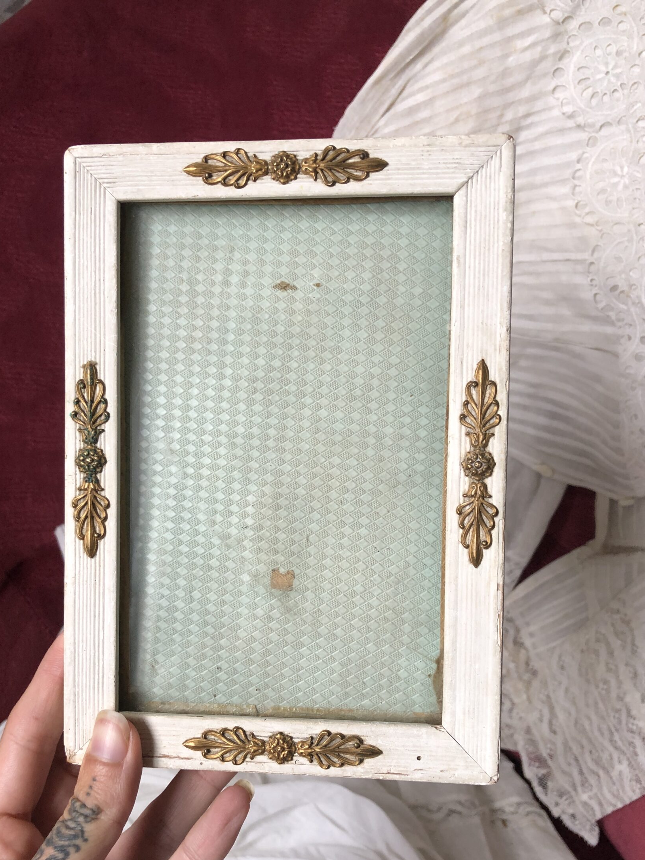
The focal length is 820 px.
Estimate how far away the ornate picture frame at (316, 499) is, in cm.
26.6
